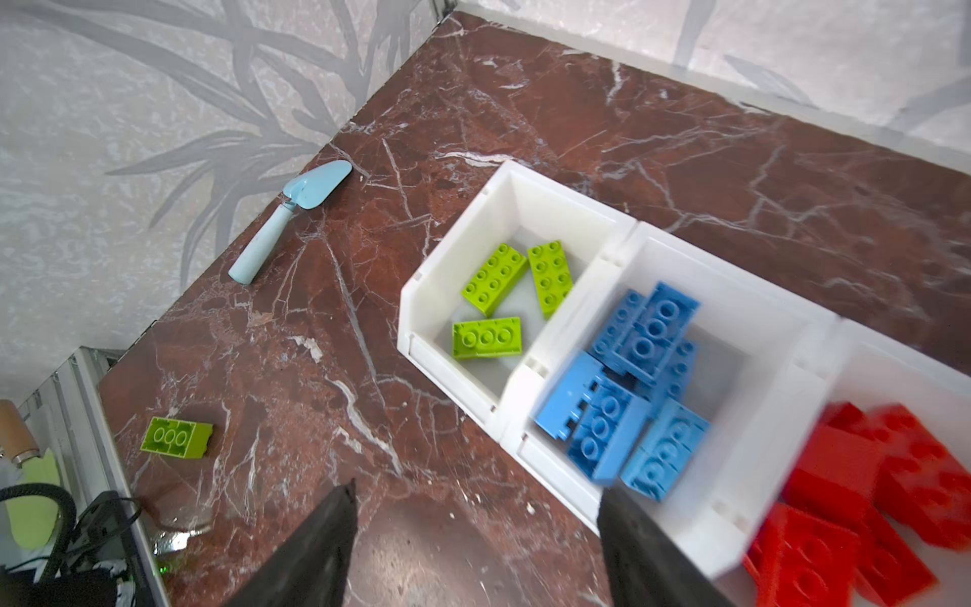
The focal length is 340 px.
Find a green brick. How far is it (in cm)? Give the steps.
Position in the image: (500, 272)
Opposite edges: (474, 305), (517, 251)
Size in the image = √((517 − 474)² + (305 − 251)²) = 69 px
Physical size ≈ 6.3 cm
Depth = focal length × physical size ÷ size in the image = 340 × 6.3 ÷ 69 = 31.0 cm
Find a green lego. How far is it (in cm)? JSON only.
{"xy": [173, 437], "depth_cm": 36.0}
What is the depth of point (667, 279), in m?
0.254
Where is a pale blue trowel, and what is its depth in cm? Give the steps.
Position in the image: (308, 188)
Opposite edges: (230, 276), (333, 161)
Size in the image = √((333 − 230)² + (276 − 161)²) = 154 px
Physical size ≈ 18.8 cm
Depth = focal length × physical size ÷ size in the image = 340 × 18.8 ÷ 154 = 41.5 cm
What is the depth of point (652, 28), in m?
0.397
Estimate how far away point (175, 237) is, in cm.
48.6
